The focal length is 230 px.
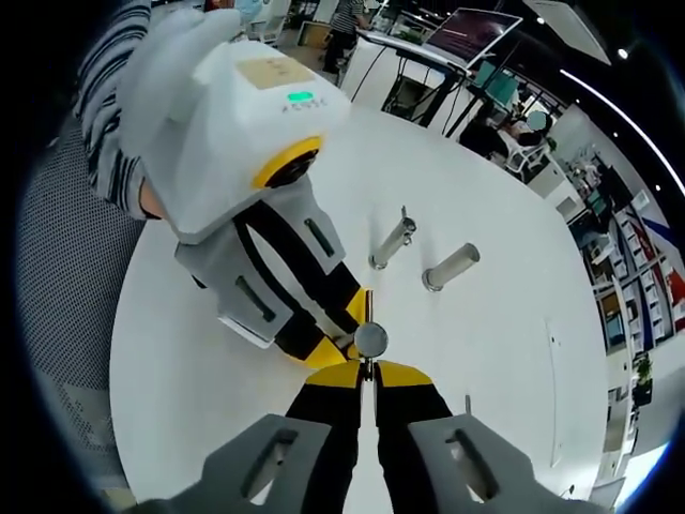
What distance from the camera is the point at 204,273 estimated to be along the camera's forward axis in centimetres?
8.3

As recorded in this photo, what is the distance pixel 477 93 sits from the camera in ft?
3.716

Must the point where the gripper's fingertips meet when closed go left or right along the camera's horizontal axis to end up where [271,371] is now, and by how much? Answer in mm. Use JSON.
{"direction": "left", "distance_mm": 65}

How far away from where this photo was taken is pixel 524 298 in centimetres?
28.2

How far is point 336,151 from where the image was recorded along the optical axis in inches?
11.15

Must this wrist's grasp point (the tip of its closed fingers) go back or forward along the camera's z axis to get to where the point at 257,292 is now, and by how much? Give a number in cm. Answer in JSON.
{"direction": "back", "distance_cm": 2.6}

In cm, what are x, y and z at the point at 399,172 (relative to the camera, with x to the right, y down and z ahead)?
(6.3, -12.8, 30.4)

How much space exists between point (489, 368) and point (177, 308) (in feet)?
1.018

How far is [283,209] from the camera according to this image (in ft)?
0.377

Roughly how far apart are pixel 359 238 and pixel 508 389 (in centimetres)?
25.7

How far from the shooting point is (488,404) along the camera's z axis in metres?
0.181

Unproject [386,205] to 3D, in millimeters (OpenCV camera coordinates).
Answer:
(36, -68, 261)

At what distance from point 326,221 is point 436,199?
225 millimetres

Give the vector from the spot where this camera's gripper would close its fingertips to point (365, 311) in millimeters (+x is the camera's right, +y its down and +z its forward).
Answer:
(2, -31, 17)

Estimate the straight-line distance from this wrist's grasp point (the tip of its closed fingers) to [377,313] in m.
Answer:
0.072

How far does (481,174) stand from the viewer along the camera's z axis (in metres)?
0.425

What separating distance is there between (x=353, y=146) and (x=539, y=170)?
11.959ft

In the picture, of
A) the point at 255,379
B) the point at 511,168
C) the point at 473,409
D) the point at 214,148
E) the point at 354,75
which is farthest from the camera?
the point at 511,168

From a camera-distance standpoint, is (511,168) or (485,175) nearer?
(485,175)

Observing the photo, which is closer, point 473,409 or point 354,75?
point 473,409

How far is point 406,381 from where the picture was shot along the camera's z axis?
0.083 metres

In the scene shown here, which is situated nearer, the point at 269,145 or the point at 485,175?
the point at 269,145

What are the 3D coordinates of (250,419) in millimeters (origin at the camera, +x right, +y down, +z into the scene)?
(-75, 112, 120)

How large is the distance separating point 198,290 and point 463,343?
25.3 centimetres

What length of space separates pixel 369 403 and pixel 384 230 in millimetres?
170

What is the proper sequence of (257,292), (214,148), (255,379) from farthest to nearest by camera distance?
(255,379), (257,292), (214,148)

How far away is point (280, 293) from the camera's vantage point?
108 millimetres
